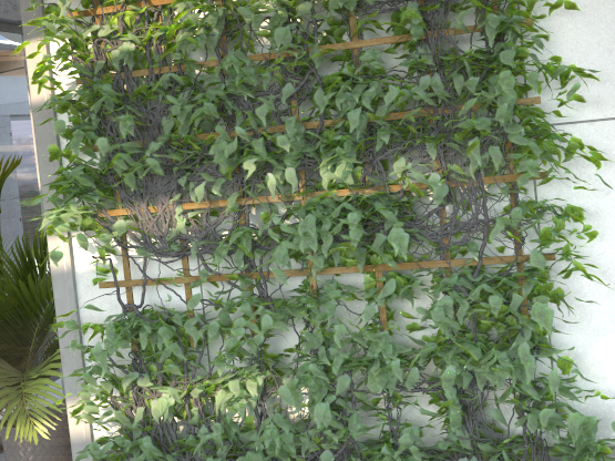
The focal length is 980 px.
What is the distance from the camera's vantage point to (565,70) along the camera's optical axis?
281cm

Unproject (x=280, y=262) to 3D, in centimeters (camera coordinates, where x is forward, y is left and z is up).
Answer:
(284, 8, -9)

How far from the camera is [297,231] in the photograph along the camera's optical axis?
2.81m

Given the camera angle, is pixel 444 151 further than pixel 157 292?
No

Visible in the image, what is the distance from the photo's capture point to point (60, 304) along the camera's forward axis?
10.8 feet

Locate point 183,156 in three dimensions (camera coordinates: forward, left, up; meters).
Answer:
(2.98, 0.38, 0.22)

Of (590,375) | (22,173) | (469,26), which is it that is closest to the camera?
(469,26)

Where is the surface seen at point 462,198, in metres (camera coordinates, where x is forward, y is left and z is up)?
(2.78, -0.43, 0.09)

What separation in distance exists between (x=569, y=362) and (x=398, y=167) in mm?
713

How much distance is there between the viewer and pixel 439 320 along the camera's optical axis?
2.71 metres

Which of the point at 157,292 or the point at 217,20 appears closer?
the point at 217,20

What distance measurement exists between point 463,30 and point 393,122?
1.06 feet

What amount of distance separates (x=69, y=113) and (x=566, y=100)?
153 cm

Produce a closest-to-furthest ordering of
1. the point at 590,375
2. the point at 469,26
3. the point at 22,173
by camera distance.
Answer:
the point at 469,26
the point at 590,375
the point at 22,173

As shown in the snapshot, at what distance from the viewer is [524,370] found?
2779mm

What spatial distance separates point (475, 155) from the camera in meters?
2.73

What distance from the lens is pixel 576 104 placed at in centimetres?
282

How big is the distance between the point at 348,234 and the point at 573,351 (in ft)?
2.40

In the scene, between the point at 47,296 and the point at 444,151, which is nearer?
the point at 444,151

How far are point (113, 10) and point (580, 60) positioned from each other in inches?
54.8

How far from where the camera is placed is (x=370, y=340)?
2.82 meters

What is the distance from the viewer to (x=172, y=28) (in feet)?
9.47

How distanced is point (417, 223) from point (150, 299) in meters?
0.95
